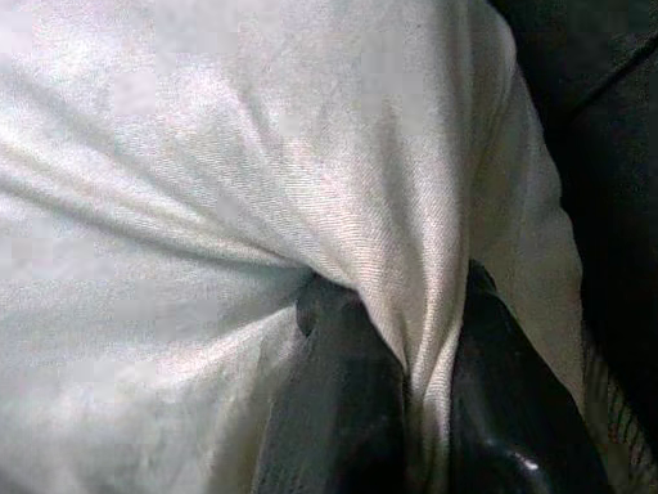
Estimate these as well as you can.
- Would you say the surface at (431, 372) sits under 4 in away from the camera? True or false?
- True.
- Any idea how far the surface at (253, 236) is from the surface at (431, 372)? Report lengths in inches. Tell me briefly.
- About 1.4 in apart.
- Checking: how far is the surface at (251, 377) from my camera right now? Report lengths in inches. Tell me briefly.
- Estimated at 3.6 in.
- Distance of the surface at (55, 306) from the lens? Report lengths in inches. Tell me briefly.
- Roughly 4.1 in.
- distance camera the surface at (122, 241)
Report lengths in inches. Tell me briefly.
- It's about 3.7 in away.
